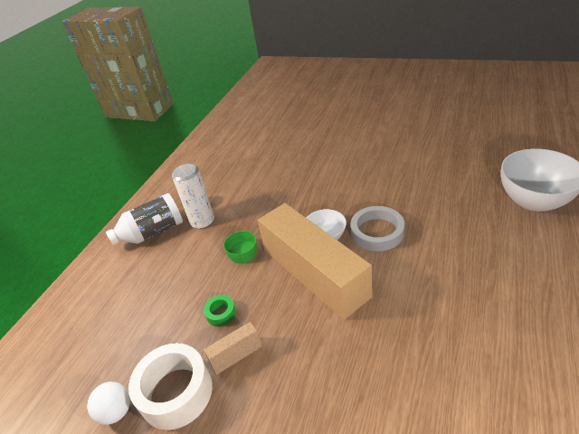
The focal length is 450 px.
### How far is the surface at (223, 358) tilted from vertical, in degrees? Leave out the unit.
0

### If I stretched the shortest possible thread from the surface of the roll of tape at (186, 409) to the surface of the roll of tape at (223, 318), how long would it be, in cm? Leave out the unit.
7

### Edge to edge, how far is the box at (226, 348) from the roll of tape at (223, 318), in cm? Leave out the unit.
5

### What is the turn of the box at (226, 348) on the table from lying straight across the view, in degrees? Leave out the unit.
32

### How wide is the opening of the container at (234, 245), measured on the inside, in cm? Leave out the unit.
6

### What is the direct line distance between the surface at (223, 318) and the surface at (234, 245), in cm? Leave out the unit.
18

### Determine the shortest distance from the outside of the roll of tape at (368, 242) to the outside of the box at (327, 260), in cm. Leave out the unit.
7

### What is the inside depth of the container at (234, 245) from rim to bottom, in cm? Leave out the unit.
2

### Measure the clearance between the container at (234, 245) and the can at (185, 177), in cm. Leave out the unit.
9

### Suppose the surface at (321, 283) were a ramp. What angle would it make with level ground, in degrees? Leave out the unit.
90

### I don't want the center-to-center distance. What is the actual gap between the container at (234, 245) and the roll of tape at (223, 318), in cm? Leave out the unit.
9

